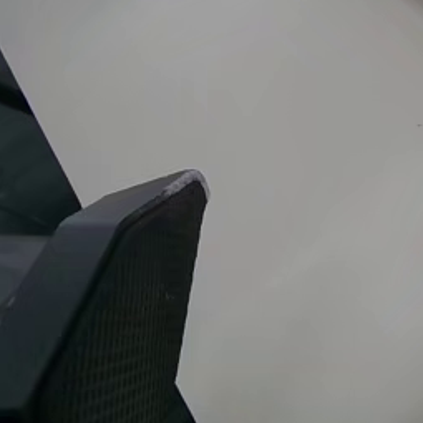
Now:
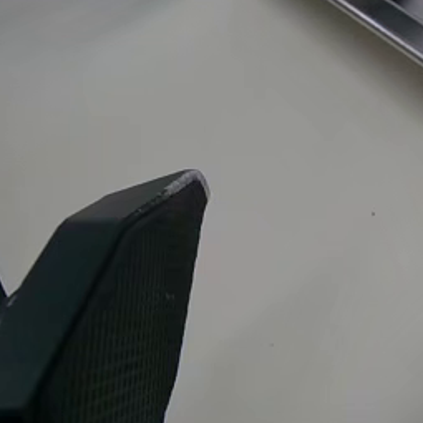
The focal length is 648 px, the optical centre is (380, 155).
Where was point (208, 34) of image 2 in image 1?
out of view
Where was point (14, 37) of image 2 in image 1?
out of view
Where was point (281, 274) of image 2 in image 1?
[333, 178]
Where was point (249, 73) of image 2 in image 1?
[302, 0]
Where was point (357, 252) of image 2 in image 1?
[405, 160]
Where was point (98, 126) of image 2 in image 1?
[160, 48]
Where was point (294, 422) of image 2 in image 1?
[346, 303]
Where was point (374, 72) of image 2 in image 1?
out of view
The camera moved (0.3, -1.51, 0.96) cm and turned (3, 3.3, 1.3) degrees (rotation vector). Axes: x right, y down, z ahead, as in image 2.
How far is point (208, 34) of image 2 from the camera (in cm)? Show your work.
Match in image 1: out of view, so can't triangulate
Estimated depth ≈ 24.9 cm
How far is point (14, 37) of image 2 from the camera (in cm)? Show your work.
Match in image 1: out of view, so can't triangulate
Estimated depth ≈ 27.4 cm
